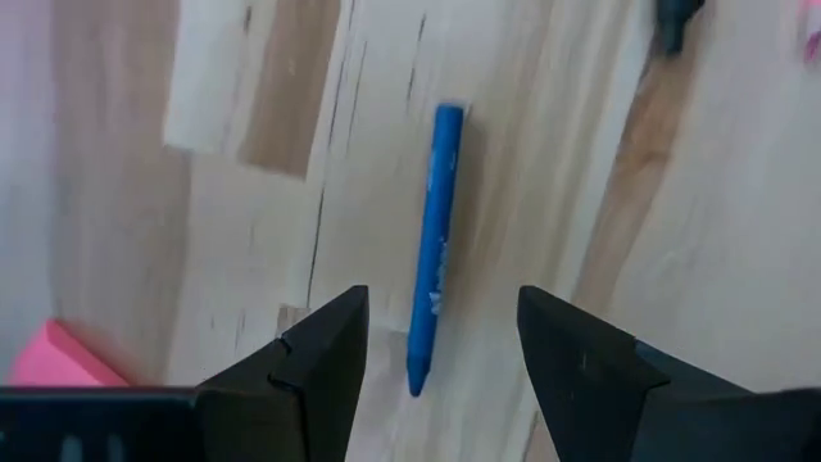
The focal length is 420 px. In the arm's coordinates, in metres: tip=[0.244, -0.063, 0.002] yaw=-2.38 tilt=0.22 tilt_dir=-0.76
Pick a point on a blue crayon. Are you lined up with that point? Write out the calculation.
Blue crayon: at (436, 231)
Spot straight below the gripper: (447, 291)
Error right in the picture ≈ -0.003 m
Error up in the picture ≈ 0.018 m
Picture right, in the arm's axes = (cos(yaw), sin(yaw)) = (cos(-2.38), sin(-2.38)) = (-0.724, -0.690)
Picture up, in the arm's axes = (-sin(yaw), cos(yaw)) = (0.690, -0.724)
Move = error right × picture right + error up × picture up = -0.003 × (-0.724, -0.690) + 0.018 × (0.690, -0.724) = (0.015, -0.011) m
New position = tip + move = (0.244, -0.063) + (0.015, -0.011) = (0.259, -0.074) m
Length of the move = √(0.015² + (-0.011)²) = 0.019 m
Lined up (within 0.02 m)? 0.019 < 0.02, so yes
